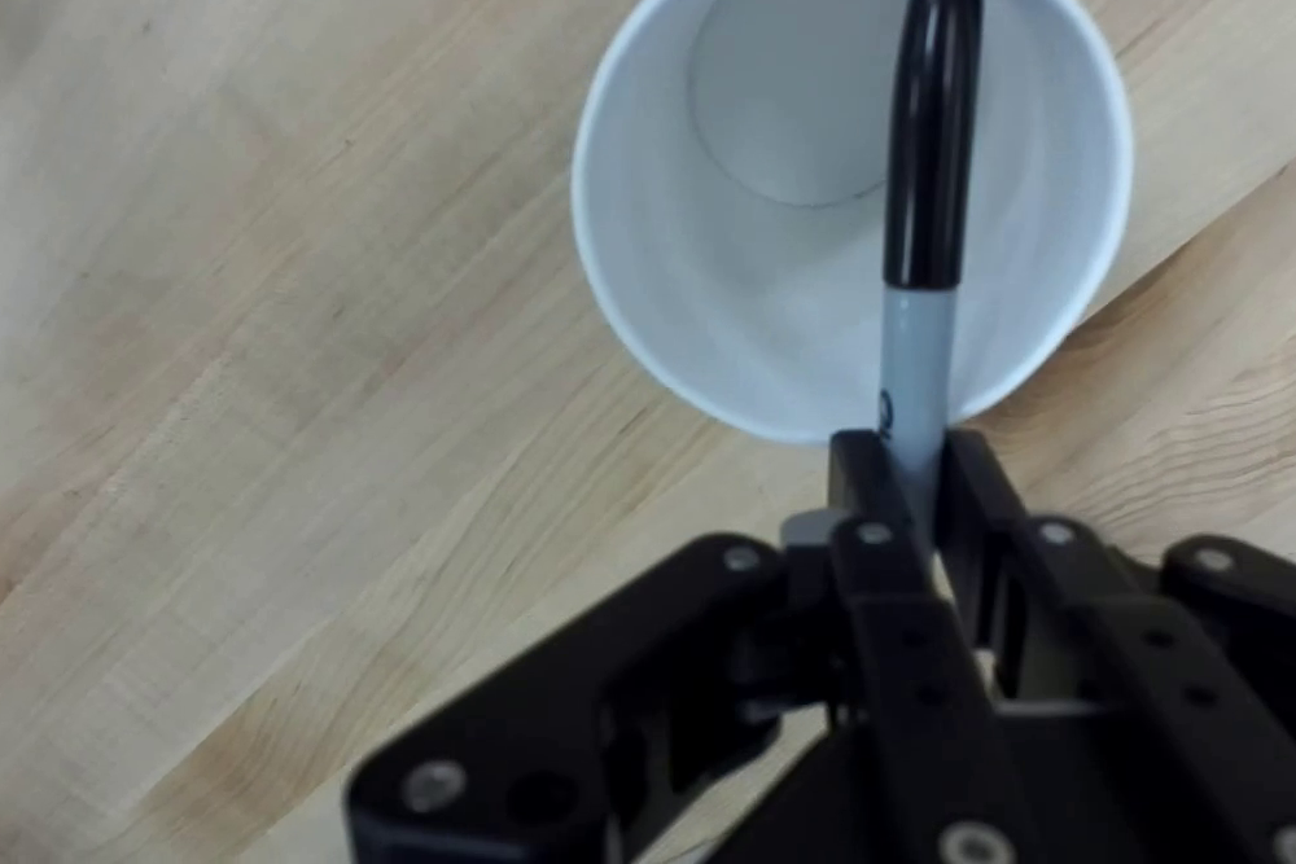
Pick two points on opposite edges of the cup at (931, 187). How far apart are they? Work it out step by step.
True size ~ 9.1 cm
Endpoints: (572, 187), (1129, 187)
Size in the image = 1129 - 572 = 557 px
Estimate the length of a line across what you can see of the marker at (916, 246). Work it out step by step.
True size ~ 1.2 cm
Endpoints: (885, 244), (962, 250)
Size in the image = sqrt((962 - 885)**2 + (250 - 244)**2) = 77 px
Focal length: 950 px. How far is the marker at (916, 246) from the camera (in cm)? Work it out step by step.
Distance = focal length * true size / size in the image = 950 * 1.2 / 77 = 14.8 cm
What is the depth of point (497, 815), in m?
0.082
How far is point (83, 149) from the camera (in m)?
0.272
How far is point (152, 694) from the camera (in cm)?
35.1
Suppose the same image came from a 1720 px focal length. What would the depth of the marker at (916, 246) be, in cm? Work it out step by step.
Distance = focal length * true size / size in the image = 1720 * 1.2 / 77 = 26.8 cm
